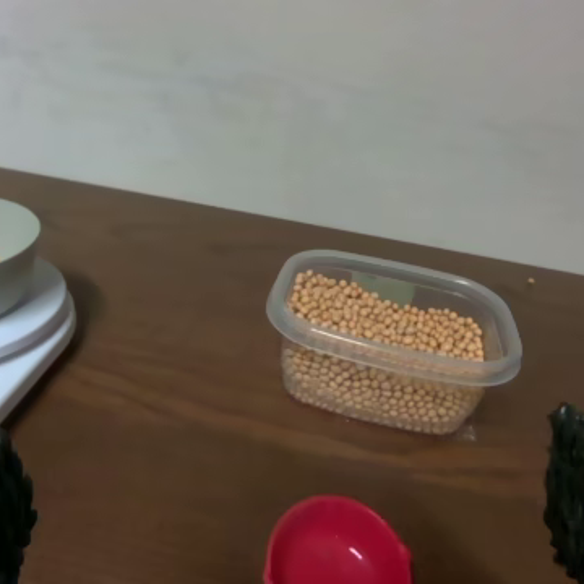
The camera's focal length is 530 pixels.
**Tell me the sideways distance I'd have to cover to line up with the scoop. [centimetres]**
Right: 3.0cm

**the depth at the scoop (centimetres)?**
25.3cm

**From the hand camera, give the scoop's vertical offset from the gripper centerline. [centimetres]**
Down: 14.6cm

